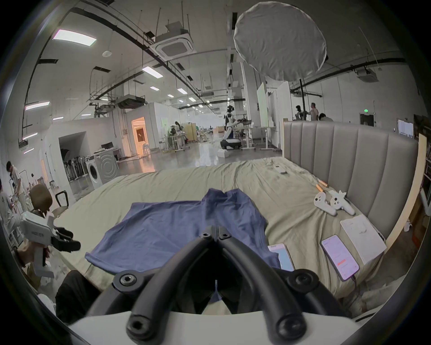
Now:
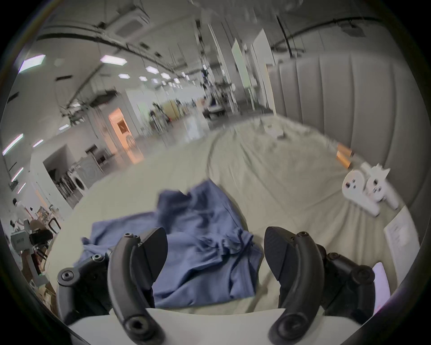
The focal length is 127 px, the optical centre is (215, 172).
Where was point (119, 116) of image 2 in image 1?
[141, 124]
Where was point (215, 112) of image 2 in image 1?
[231, 143]
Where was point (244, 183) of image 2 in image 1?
[257, 194]
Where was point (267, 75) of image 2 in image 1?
[282, 126]
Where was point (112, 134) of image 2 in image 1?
[130, 138]
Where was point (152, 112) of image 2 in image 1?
[173, 129]
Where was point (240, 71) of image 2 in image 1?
[260, 111]
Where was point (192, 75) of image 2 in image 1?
[215, 104]
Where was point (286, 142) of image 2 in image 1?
[285, 176]
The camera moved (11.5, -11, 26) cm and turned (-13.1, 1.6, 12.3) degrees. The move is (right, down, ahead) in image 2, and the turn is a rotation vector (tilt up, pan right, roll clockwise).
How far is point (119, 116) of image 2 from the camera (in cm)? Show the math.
In image 1: (141, 124)
Lens distortion: too large to triangulate
Estimated depth ≈ 529.5 cm
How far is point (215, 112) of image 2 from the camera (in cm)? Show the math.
In image 1: (231, 143)
Lens distortion: too large to triangulate
Estimated depth ≈ 355.5 cm
